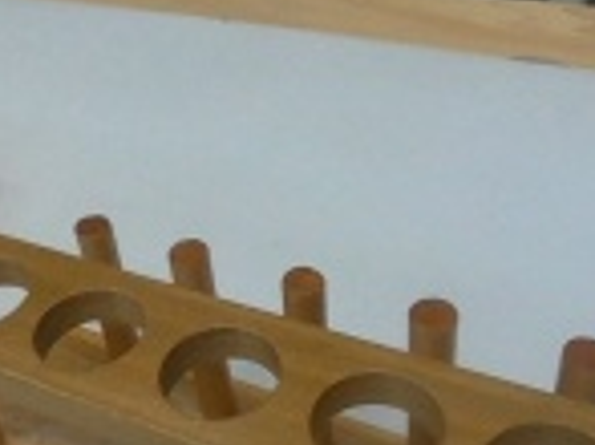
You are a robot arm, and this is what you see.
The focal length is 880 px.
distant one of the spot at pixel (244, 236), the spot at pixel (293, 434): spot at pixel (244, 236)
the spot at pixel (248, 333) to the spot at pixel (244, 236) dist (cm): 15.7
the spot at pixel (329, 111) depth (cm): 38.2
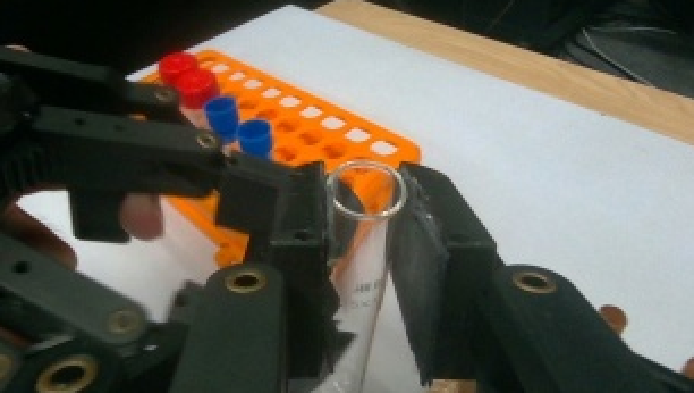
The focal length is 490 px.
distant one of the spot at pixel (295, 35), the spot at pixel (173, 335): spot at pixel (295, 35)
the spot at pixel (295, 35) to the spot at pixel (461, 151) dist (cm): 27.4
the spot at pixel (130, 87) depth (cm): 14.4
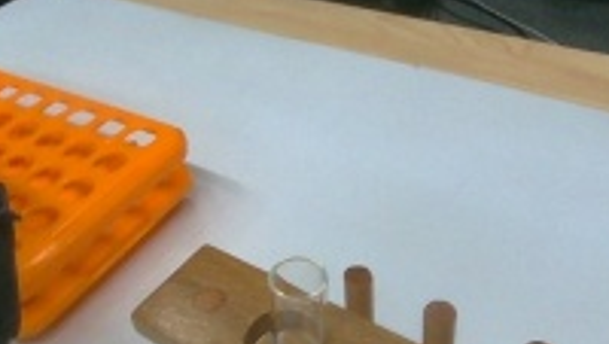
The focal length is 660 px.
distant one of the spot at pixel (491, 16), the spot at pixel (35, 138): spot at pixel (491, 16)
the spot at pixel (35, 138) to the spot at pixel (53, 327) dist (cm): 10.2
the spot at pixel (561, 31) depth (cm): 168.7
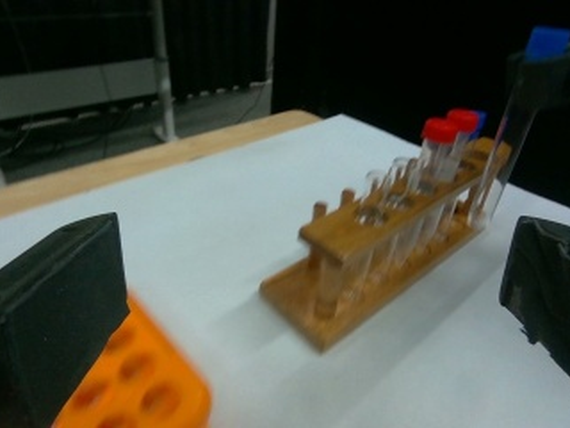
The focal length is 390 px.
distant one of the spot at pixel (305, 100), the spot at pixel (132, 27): spot at pixel (132, 27)
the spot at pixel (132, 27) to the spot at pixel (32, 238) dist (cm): 187.7
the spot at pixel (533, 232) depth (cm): 7.9
